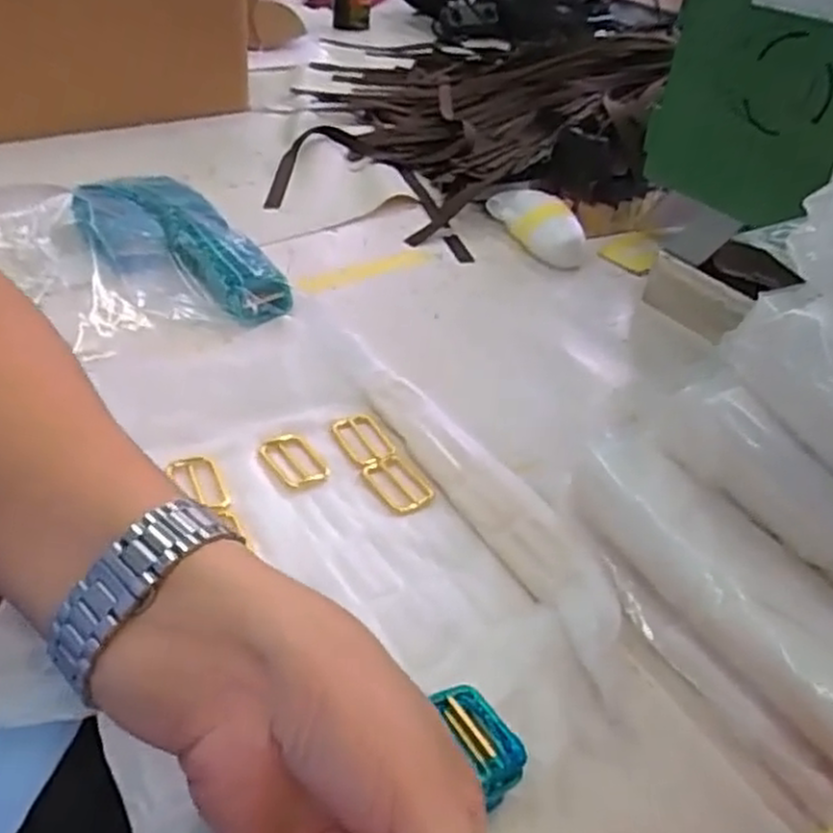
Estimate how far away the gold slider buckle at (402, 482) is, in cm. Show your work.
Edge pixels: (375, 461), (420, 509)
Physical size ≈ 4.1 cm
Size in the image = sqrt((420 - 375)^2 + (509 - 461)^2) = 66 px
Focal length ≈ 760 px
Depth = focal length * physical size / size in the image = 760 * 4.1 / 66 = 47.2 cm
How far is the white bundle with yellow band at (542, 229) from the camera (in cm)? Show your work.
Edge pixels: (502, 191), (579, 267)
Physical size ≈ 10.3 cm
Size in the image = sqrt((579 - 502)^2 + (267 - 191)^2) = 108 px
Depth = focal length * physical size / size in the image = 760 * 10.3 / 108 = 72.5 cm
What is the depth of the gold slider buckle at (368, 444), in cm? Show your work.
Edge pixels: (345, 418), (380, 463)
Physical size ≈ 3.7 cm
Size in the image = sqrt((380 - 345)^2 + (463 - 418)^2) = 57 px
Depth = focal length * physical size / size in the image = 760 * 3.7 / 57 = 49.3 cm
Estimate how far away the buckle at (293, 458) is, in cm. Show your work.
Edge pixels: (270, 438), (315, 485)
Physical size ≈ 4.0 cm
Size in the image = sqrt((315 - 270)^2 + (485 - 438)^2) = 65 px
Depth = focal length * physical size / size in the image = 760 * 4.0 / 65 = 46.8 cm
